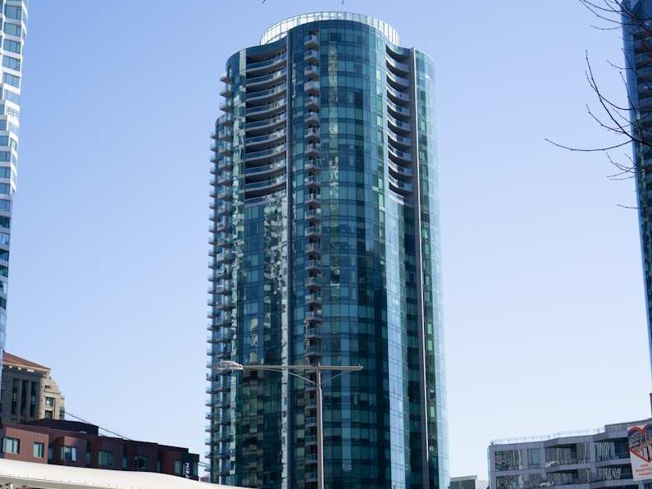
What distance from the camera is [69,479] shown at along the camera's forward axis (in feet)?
89.7

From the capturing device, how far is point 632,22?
10308 millimetres

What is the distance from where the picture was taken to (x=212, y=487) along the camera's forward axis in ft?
105

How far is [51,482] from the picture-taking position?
88.1 feet

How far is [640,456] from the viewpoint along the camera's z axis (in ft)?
156

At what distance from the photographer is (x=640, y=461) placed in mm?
47406
